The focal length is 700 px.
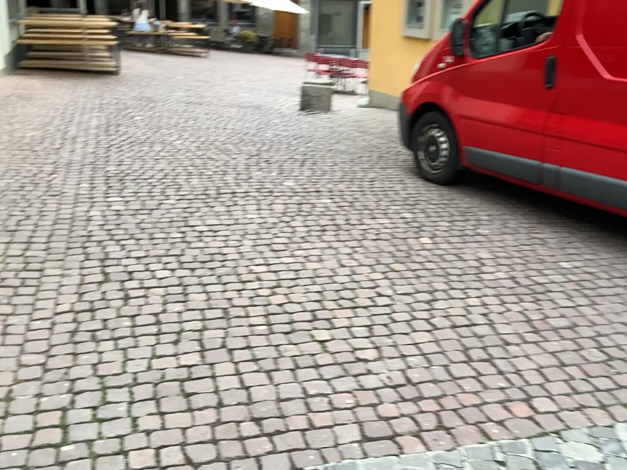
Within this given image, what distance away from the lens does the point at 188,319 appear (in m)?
3.43

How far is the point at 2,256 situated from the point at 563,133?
11.6ft

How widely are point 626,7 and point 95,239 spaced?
3.54 metres

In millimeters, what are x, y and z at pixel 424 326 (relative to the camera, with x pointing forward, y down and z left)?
(3423, 445, -541)

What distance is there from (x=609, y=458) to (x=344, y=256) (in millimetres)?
2141

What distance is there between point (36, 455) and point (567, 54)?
3814 mm

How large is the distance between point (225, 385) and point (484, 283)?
1777 mm

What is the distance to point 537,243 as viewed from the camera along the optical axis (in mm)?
4669

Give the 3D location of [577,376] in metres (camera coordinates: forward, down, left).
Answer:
(3.00, 0.61, -1.13)

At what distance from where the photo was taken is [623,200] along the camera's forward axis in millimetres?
4323

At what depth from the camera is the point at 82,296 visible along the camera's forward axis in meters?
3.67

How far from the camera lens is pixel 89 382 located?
9.38 feet

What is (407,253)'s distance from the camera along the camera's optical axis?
440cm

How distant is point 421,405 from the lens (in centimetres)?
274

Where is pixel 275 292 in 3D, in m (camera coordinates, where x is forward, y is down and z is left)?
(3.76, 0.31, 0.20)

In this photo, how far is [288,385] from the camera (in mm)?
2861

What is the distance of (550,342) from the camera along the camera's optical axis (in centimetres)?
329

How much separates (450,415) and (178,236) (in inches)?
95.4
